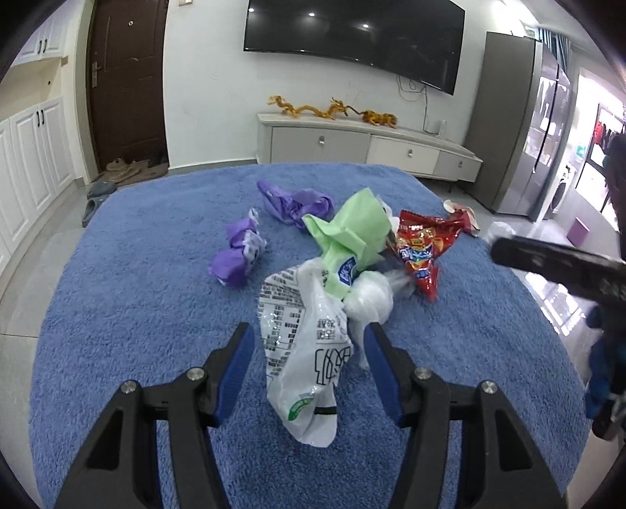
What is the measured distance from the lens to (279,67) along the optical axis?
41.47 inches

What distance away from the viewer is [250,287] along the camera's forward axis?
7.77 inches

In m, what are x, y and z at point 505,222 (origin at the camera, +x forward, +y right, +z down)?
(1.548, 1.692, -0.361)

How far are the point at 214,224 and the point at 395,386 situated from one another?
0.810 feet

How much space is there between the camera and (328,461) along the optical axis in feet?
0.35

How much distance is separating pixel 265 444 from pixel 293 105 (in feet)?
5.16

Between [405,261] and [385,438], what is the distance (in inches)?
5.46

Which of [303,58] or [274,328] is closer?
[274,328]

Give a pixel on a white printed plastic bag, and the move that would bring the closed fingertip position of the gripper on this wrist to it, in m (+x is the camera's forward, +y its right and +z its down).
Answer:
(309, 352), offset (-0.014, 0.000, 0.011)

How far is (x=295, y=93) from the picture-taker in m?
1.20

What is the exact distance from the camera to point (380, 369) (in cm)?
9.0

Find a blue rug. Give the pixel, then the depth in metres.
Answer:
(137, 298), 0.172 metres

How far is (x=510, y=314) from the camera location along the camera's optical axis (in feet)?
0.65

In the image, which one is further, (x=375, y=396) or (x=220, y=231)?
(x=220, y=231)

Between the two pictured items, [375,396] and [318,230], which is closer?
[375,396]

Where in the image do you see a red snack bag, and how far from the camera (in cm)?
[423, 247], 19.1 cm

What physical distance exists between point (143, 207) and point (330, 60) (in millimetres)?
1464

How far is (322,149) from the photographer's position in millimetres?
1243

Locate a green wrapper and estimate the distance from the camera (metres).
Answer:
(352, 231), 0.190 metres

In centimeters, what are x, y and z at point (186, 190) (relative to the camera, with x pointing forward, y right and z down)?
(31.1, -18.3, -10.9)

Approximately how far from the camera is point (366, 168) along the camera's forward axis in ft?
1.36
